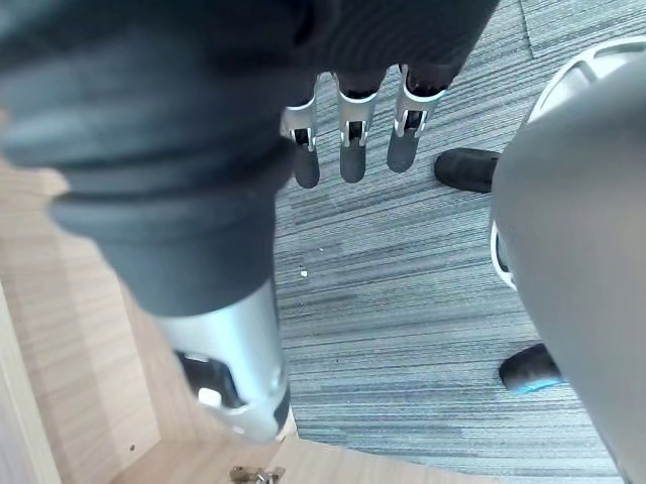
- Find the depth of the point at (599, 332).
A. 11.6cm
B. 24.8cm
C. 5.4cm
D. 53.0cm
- A
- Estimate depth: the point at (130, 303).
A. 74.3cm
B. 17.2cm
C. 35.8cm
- A
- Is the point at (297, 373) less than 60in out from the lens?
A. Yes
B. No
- A
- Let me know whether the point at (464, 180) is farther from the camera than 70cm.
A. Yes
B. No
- B
